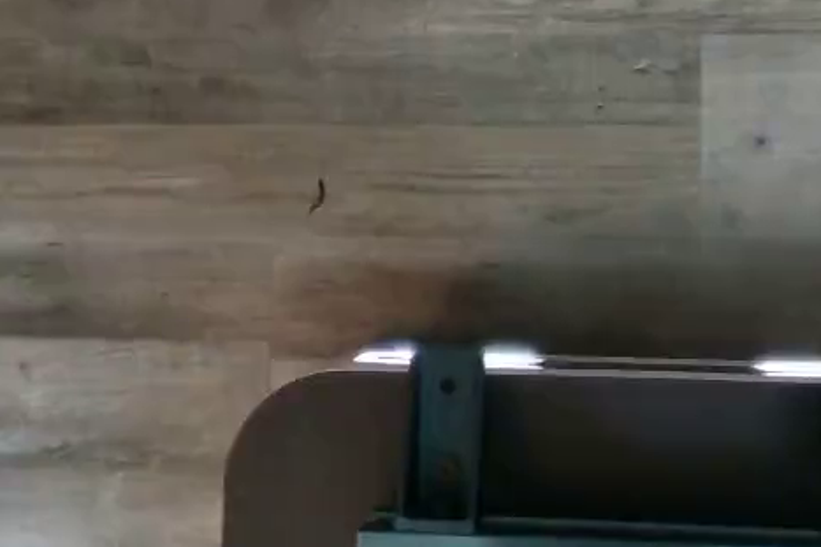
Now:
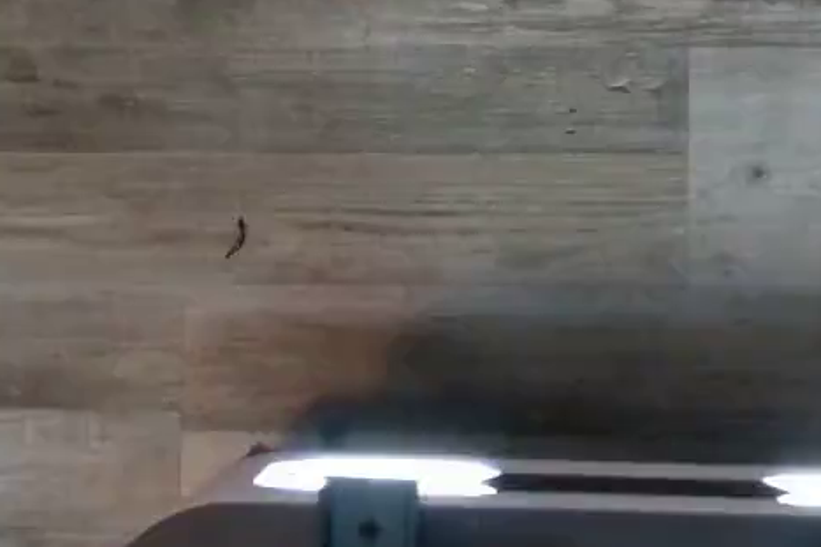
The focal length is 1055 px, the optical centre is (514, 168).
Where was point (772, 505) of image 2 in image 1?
[757, 376]
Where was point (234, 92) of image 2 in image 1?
[315, 74]
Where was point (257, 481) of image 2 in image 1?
[357, 359]
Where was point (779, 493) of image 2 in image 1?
[763, 372]
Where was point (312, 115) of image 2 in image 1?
[380, 93]
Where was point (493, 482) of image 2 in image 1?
[538, 364]
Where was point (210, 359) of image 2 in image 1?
[294, 300]
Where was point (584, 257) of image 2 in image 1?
[611, 214]
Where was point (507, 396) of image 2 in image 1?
[545, 332]
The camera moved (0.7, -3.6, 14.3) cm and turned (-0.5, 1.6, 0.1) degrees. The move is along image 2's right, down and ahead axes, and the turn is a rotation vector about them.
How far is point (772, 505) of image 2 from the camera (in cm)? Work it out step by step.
Match in image 1: (757, 376)
Lens distortion: small
Without the rotation = (757, 376) rotated by (0.5, -1.6, -0.1) degrees = (726, 365)
Disparity in y = 365 - 505 = -140 px
Pixels from centre = 365 - 168 = 197 px
Depth = (focal length * move down - pixels from centre * move ahead) / disparity = (1055 * (-3.6) - 197 * 14.3) / (-140) = (-3798 - 2817.1) / (-140) = -6615.1 / (-140) = 47.3 cm
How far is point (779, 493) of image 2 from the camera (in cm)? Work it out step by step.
Match in image 1: (763, 372)
Lens distortion: small
Without the rotation = (763, 372) rotated by (0.5, -1.6, -0.1) degrees = (732, 361)
Disparity in y = 361 - 493 = -132 px
Pixels from centre = 361 - 168 = 193 px
Depth = (focal length * move down - pixels from centre * move ahead) / disparity = (1055 * (-3.6) - 193 * 14.3) / (-132) = (-3798 - 2759.9) / (-132) = -6557.9 / (-132) = 49.7 cm
